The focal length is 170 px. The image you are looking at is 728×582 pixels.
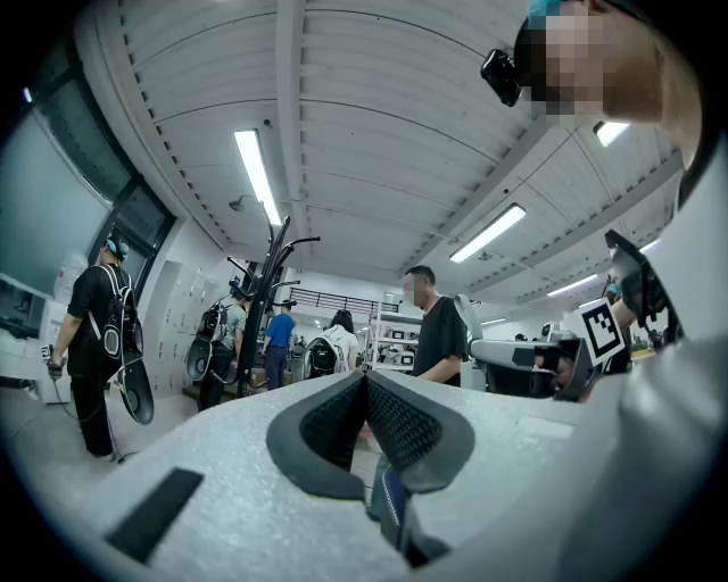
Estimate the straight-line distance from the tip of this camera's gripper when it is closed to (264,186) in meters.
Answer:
1.897

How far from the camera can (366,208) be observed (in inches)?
81.66

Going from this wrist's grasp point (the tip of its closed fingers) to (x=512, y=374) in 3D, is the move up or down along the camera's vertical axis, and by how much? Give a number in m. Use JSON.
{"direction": "down", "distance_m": 0.056}

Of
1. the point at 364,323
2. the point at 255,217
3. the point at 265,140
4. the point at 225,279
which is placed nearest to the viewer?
the point at 265,140

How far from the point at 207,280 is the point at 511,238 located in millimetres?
4850

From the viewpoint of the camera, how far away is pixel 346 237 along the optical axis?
8.754 ft

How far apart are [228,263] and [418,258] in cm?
400.9

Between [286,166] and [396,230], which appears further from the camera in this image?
[396,230]

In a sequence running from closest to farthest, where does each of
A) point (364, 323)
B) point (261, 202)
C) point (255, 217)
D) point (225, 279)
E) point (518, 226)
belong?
1. point (261, 202)
2. point (518, 226)
3. point (255, 217)
4. point (225, 279)
5. point (364, 323)

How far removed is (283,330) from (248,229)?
1.869 m

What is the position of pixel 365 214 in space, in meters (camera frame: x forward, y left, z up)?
(2.152, -0.024, 0.975)

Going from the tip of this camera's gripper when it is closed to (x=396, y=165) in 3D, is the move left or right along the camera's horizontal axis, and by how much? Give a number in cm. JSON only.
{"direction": "right", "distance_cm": 31.5}

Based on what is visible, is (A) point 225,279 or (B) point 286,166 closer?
(B) point 286,166

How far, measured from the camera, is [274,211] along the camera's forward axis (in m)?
1.716

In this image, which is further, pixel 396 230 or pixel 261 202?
pixel 396 230

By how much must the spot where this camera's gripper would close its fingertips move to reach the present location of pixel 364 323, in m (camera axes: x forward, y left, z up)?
(5.351, -0.014, -1.086)

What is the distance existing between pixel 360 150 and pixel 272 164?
963 millimetres

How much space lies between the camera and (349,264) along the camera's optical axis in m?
3.468

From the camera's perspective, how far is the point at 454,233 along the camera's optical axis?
6.656ft

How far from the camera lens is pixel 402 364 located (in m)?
2.790

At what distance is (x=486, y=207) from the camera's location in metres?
1.573

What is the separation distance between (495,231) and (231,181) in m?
3.240

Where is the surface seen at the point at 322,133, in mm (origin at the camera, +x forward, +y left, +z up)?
(1210, 371, 1392)

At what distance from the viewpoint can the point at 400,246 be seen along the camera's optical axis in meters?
2.754

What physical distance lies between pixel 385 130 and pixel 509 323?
570.4 cm

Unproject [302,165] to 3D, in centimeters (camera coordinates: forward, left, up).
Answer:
(152.3, 64.9, 129.4)

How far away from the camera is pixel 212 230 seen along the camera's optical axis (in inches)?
95.14
